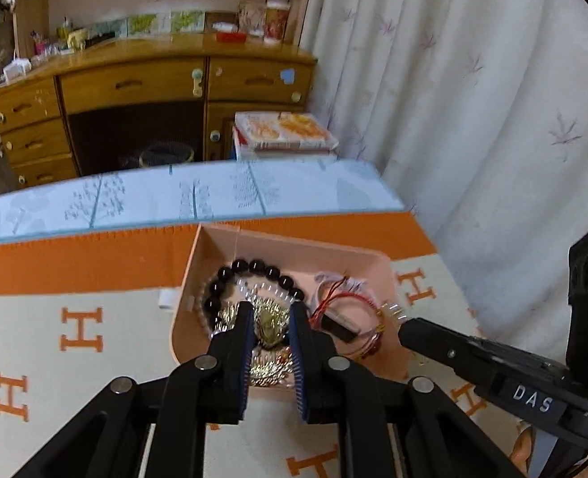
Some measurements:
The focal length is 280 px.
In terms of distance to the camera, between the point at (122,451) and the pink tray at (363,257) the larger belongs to the pink tray at (363,257).
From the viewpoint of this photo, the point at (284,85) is 0.795 meters away.
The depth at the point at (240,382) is 0.072 meters.
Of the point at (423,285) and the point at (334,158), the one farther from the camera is the point at (334,158).
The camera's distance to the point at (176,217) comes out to 0.288 meters.
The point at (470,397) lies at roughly 0.211 meters from the camera.
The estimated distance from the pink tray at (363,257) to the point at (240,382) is 0.197 meters.
